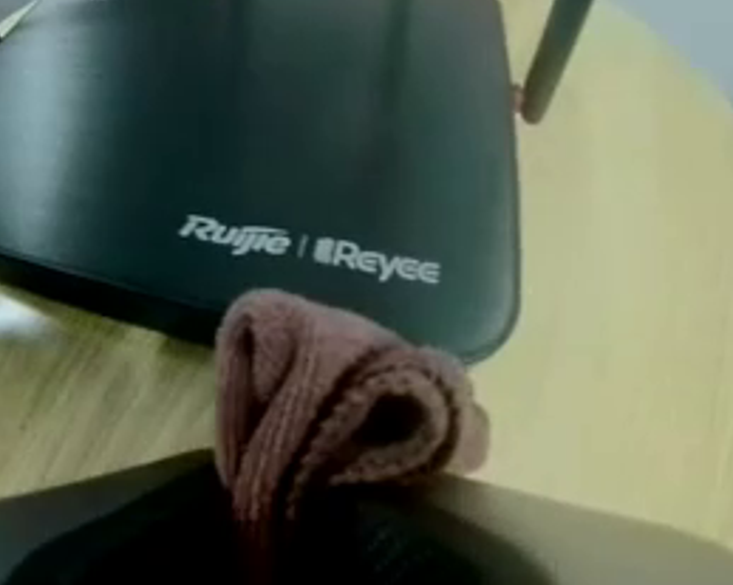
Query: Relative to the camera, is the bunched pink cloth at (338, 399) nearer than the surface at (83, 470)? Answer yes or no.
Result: yes
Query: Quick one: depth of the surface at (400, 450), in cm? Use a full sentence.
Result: The range from the camera to the surface at (400, 450) is 9.5 cm.
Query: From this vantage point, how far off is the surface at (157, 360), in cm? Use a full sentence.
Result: The distance between the lens and the surface at (157, 360) is 13.8 cm.
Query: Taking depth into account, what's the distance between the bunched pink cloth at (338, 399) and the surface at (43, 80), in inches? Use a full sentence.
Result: The estimated distance from the surface at (43, 80) to the bunched pink cloth at (338, 399) is 6.9 in.
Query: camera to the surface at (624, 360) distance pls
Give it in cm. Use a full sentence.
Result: Measured from the camera, the surface at (624, 360) is 14.9 cm away.
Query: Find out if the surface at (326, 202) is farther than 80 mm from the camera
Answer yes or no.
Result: yes
